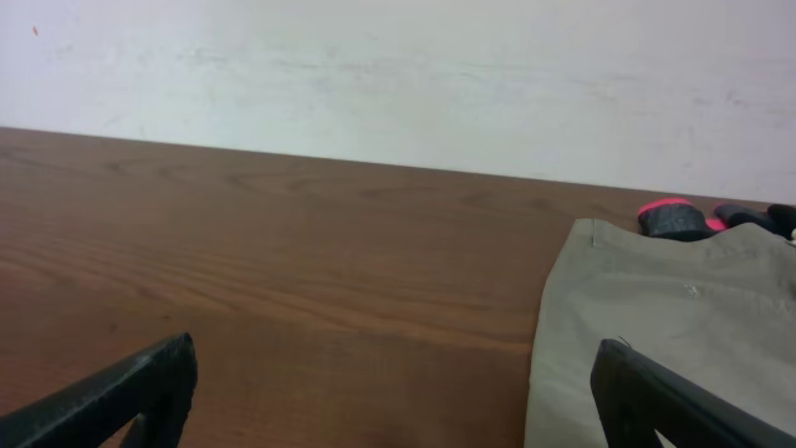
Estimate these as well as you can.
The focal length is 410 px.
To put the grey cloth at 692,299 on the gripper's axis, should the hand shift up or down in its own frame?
Go down.

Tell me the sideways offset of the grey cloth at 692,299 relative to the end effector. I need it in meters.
Just about 0.258 meters right.

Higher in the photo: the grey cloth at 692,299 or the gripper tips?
The grey cloth at 692,299 is higher in the photo.

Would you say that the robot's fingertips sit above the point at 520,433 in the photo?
Yes.

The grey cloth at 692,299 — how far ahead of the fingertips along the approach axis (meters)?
0.220 meters in the pointing direction.

